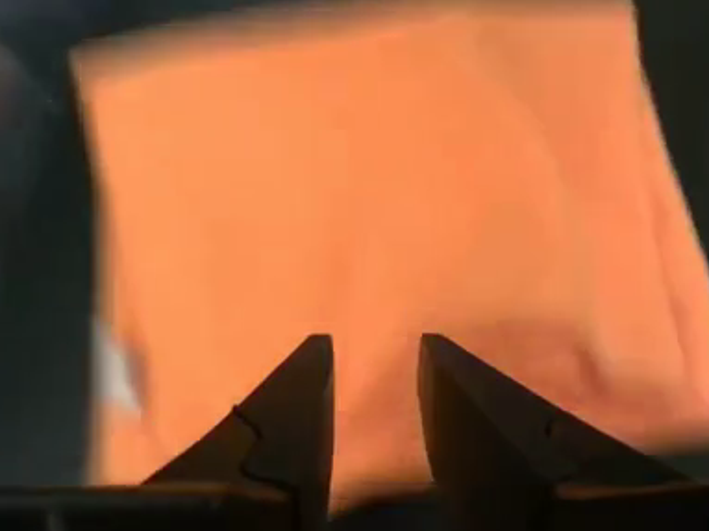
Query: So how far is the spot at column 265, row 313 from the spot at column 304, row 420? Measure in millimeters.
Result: 108
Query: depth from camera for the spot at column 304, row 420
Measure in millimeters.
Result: 72
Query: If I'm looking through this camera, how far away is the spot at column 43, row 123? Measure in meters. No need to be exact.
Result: 0.22
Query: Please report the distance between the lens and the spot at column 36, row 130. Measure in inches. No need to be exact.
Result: 8
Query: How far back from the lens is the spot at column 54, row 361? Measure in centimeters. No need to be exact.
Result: 19
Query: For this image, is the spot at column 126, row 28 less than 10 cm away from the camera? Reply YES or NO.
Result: NO.
